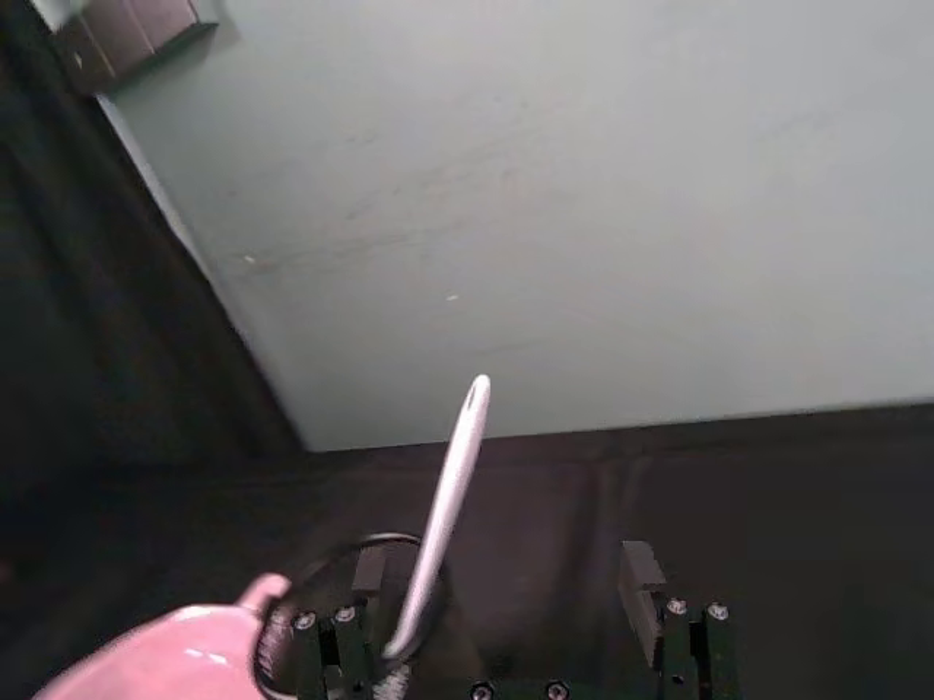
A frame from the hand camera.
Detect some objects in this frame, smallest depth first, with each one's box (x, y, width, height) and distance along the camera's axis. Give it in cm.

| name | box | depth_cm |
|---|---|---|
| white utensil handle | [382, 375, 108, 284] | 21.6 |
| pink bowl | [35, 575, 255, 125] | 33.7 |

